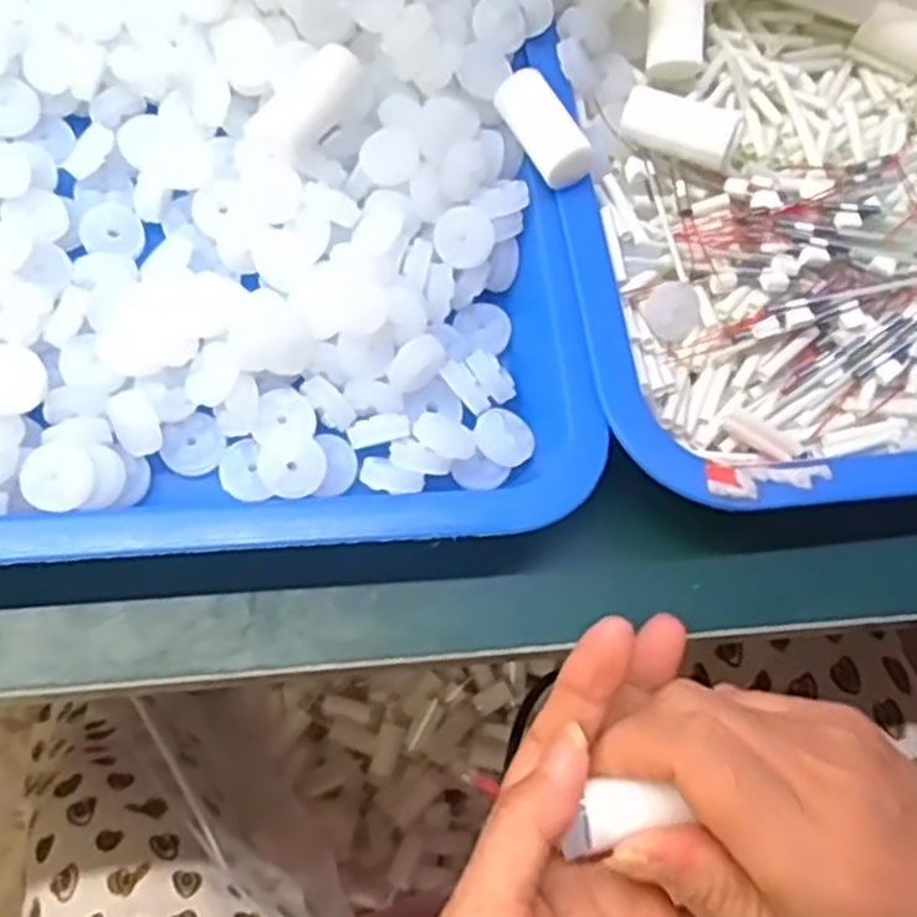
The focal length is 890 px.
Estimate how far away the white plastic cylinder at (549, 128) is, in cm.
32.1
